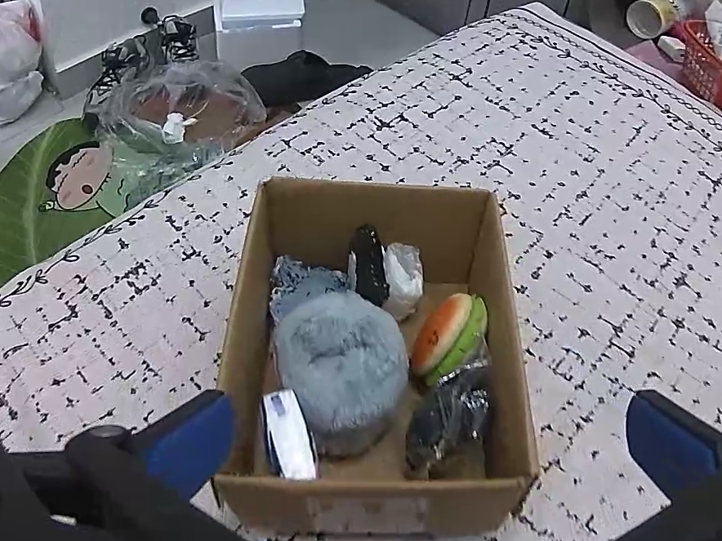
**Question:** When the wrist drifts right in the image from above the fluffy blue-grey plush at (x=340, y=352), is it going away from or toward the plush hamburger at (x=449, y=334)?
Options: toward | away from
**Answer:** toward

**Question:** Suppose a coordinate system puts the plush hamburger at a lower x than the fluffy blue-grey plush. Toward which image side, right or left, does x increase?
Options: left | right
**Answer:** left

